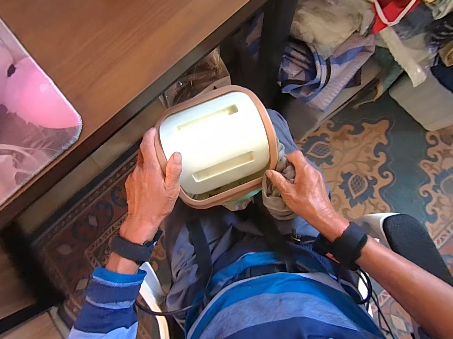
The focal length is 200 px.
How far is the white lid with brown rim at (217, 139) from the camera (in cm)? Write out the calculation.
Opposite edges: (160, 165), (273, 125)
True size ≈ 23.8 cm
Size in the image = √((273 − 160)² + (165 − 125)²) = 120 px
Depth = focal length × true size ÷ size in the image = 200 × 23.8 ÷ 120 = 39.7 cm
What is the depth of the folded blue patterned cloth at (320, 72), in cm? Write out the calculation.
Opposite edges: (283, 54), (373, 54)
True size ≈ 28.0 cm
Size in the image = 373 − 283 = 90 px
Depth = focal length × true size ÷ size in the image = 200 × 28.0 ÷ 90 = 62.2 cm
